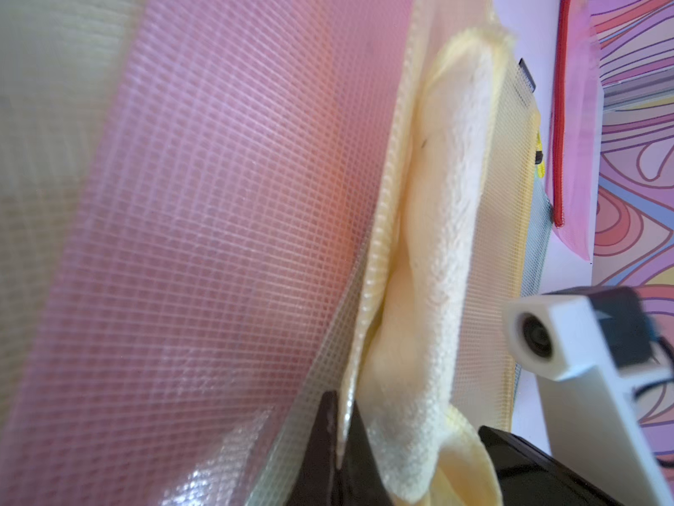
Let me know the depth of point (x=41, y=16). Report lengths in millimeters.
58
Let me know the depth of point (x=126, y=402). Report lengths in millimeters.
73
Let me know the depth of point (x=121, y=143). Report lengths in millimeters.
66
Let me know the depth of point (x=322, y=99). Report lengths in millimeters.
97
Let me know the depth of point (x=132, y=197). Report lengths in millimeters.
68
